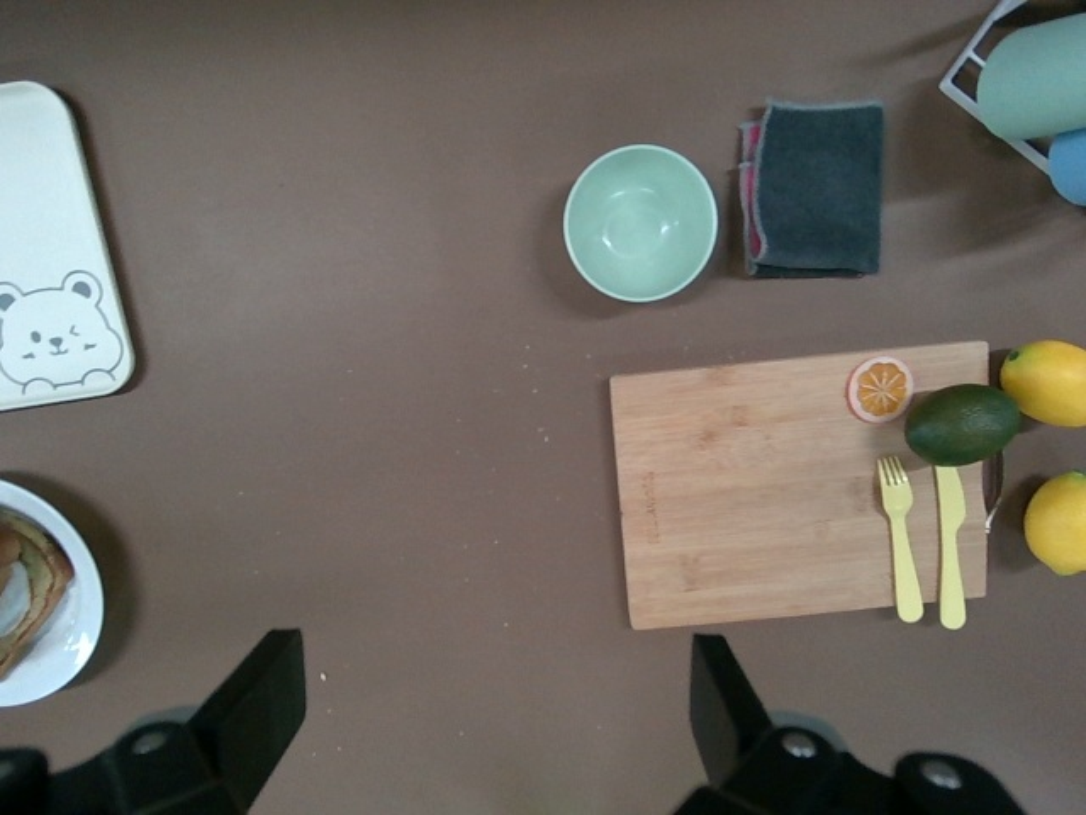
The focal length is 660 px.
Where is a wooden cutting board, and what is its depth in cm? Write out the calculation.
Location: (752, 508)
Endpoints: (797, 359), (820, 612)
Apparent span = sqrt((820 - 797)^2 + (612 - 359)^2) = 254 px
True span ≈ 23.7 cm
Depth = focal length * true span / apparent span = 660 * 23.7 / 254 = 61.6 cm
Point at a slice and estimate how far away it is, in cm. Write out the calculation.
Location: (879, 386)
Endpoints: (847, 389), (913, 389)
Apparent span = 913 - 847 = 66 px
True span ≈ 5.8 cm
Depth = focal length * true span / apparent span = 660 * 5.8 / 66 = 58.0 cm
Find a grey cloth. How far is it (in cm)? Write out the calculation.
Location: (811, 157)
Endpoints: (811, 106), (811, 275)
Apparent span = 275 - 106 = 169 px
True span ≈ 14.1 cm
Depth = focal length * true span / apparent span = 660 * 14.1 / 169 = 55.1 cm
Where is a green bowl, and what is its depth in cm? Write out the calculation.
Location: (638, 224)
Endpoints: (640, 145), (640, 301)
Apparent span = 301 - 145 = 156 px
True span ≈ 12.1 cm
Depth = focal length * true span / apparent span = 660 * 12.1 / 156 = 51.2 cm
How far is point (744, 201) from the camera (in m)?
0.548
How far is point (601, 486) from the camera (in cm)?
60.5
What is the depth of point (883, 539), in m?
0.594
